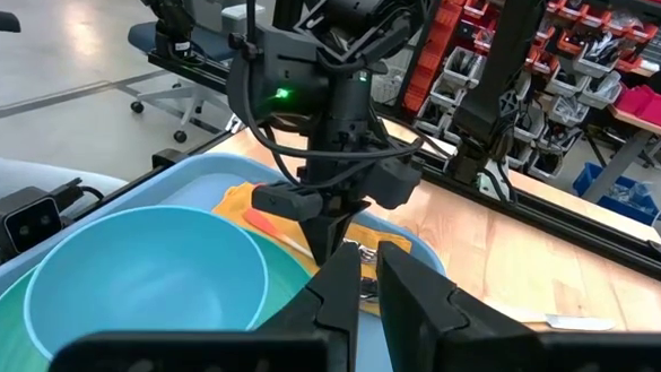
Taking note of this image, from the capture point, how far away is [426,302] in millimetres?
67

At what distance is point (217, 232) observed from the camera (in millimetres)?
301

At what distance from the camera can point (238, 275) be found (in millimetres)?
294

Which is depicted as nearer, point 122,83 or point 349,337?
point 349,337

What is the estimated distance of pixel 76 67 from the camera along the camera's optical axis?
2.426 m

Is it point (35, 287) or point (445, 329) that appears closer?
point (445, 329)

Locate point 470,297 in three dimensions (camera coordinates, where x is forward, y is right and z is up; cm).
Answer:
(7.0, 2.7, -2.2)

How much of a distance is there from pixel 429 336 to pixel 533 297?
18.37 inches

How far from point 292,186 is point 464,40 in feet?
7.318

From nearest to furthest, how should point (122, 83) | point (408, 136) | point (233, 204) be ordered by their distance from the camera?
point (233, 204) → point (408, 136) → point (122, 83)

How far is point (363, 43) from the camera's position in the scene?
30.6 cm

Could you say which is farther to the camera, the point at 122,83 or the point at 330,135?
the point at 122,83

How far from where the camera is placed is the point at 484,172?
1.995 feet

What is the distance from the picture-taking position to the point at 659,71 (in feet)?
10.369

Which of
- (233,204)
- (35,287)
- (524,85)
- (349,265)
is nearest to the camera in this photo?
(349,265)

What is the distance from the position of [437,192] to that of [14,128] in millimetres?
2101

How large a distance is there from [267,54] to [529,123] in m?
2.100

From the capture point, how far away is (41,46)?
2.531 metres

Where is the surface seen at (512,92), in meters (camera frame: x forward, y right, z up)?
(0.522, 0.259, 0.134)

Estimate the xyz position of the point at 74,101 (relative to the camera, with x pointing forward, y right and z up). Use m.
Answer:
(2.094, -1.478, 0.488)

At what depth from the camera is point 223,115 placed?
2.293 m

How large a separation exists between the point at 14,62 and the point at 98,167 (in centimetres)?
128.0

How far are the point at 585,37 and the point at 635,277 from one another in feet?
5.403
